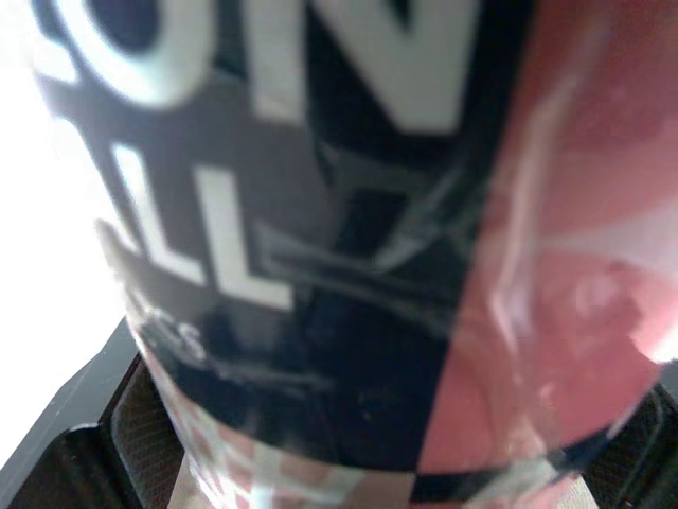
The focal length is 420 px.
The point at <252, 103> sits 32 millimeters from the camera.
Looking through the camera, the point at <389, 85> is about 30 millimeters away.
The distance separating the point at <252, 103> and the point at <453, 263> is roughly 21 millimeters.
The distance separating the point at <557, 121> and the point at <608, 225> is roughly 12 millimeters.
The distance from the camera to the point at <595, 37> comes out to 28 millimeters.
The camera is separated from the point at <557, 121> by 31 millimeters.
